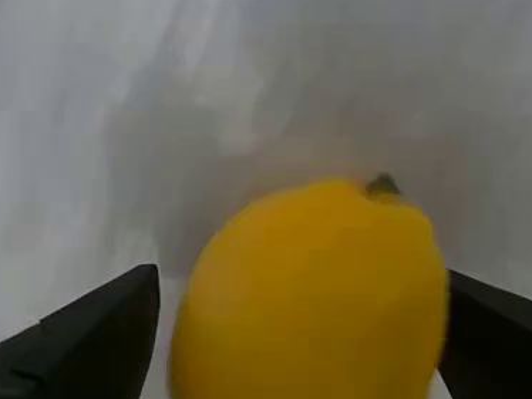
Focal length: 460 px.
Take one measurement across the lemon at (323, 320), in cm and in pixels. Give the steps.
True size ~ 4.9 cm
Edge pixels: (177, 320), (447, 320)
Size in the image = 447 - 177 = 270 px
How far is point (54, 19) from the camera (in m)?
0.098
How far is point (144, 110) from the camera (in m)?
0.102
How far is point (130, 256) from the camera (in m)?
0.117
